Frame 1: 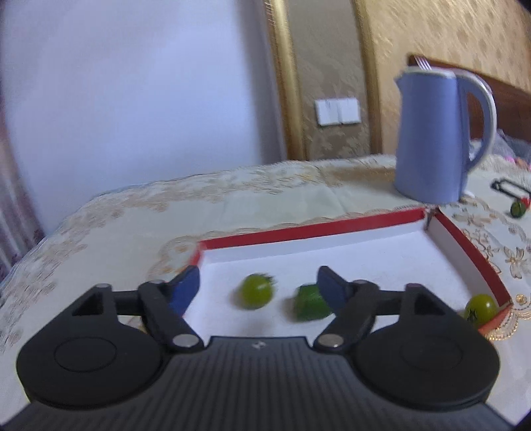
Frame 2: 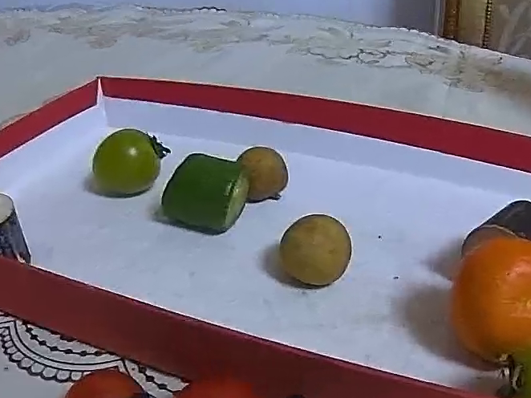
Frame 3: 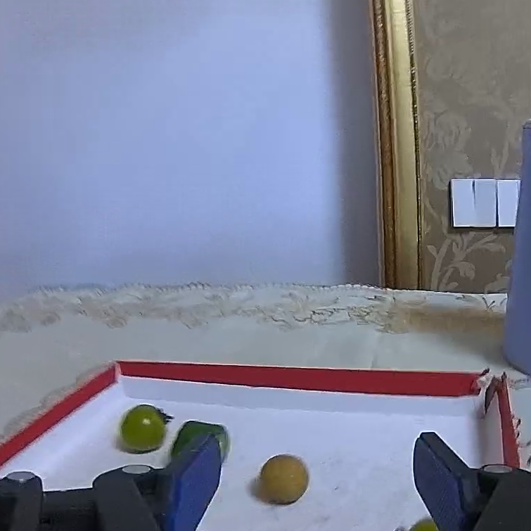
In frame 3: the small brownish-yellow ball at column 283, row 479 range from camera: 29.3 centimeters
